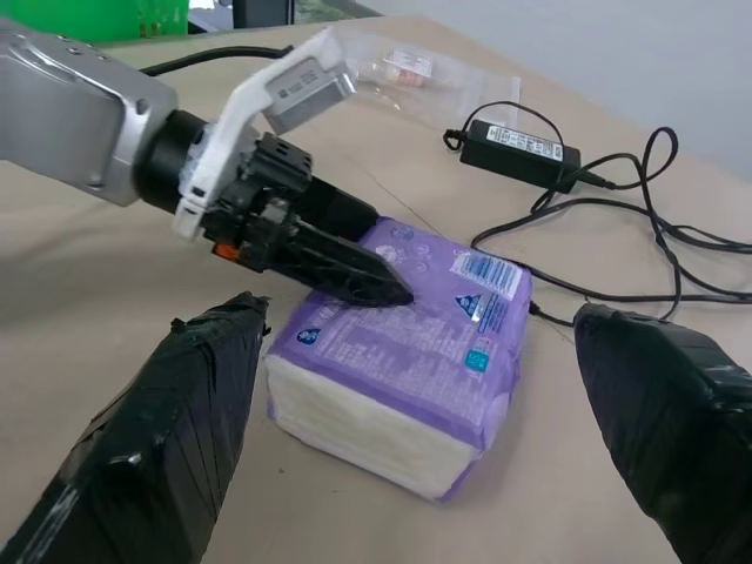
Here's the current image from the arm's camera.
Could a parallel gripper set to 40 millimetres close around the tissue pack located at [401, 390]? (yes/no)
No.
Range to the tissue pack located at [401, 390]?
181 millimetres.
